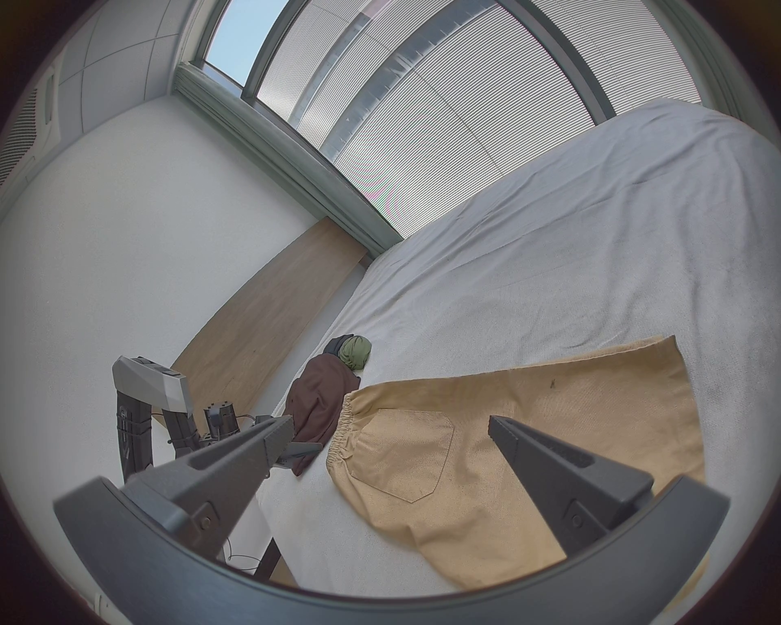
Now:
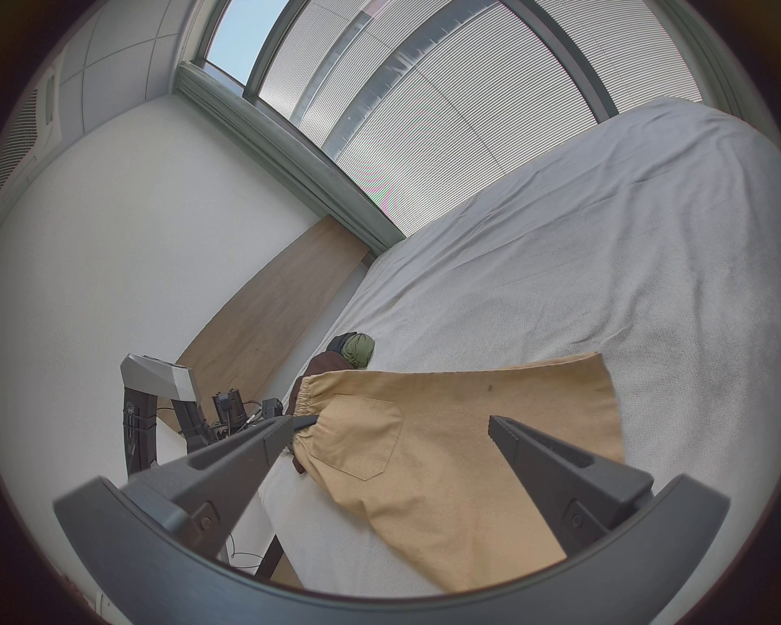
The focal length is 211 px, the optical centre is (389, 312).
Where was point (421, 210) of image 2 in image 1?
[419, 212]
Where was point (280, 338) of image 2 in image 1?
[277, 340]
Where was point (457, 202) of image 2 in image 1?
[455, 203]
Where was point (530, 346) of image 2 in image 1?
[525, 349]
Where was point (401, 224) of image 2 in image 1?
[399, 226]
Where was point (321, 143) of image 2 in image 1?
[319, 145]
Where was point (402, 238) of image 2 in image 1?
[399, 240]
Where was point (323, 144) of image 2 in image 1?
[321, 145]
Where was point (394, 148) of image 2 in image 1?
[392, 150]
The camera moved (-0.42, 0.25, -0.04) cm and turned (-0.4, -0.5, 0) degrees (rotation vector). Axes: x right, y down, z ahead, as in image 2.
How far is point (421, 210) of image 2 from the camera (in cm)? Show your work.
In image 1: (419, 212)
Lens distortion: small
With the camera's turn undone = (419, 212) rotated by (0.4, 0.5, 0) degrees = (421, 210)
Shift in x = 421 − 421 = 0 px, too small to triangulate
Depth by eye ≈ 125.8 cm
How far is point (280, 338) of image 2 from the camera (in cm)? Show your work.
In image 1: (277, 340)
Lens distortion: too large to triangulate
Depth by eye ≈ 96.4 cm
